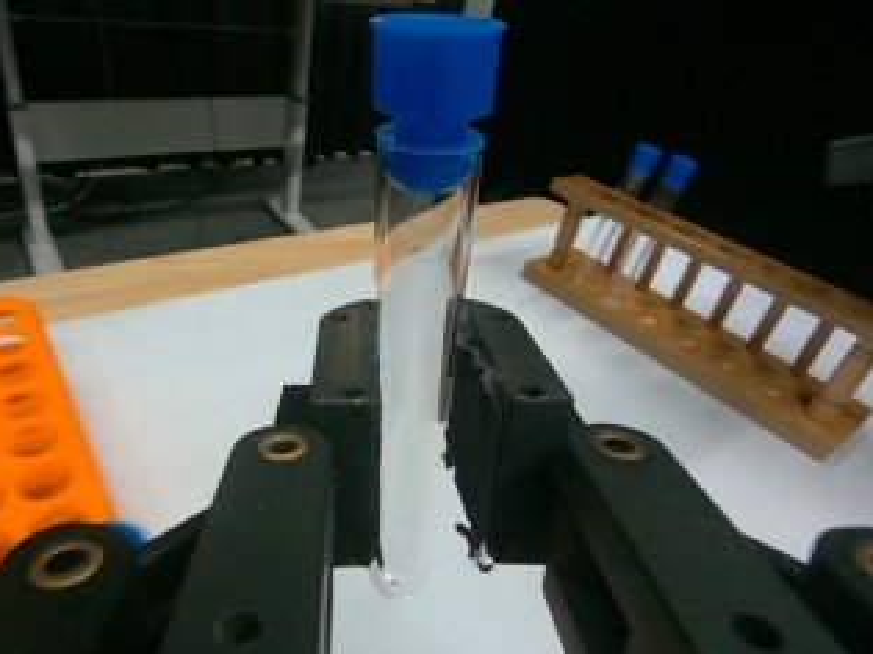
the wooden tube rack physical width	0.092 m
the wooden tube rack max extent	0.217 m
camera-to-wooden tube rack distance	0.364 m
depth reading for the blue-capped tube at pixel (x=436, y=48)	0.061 m
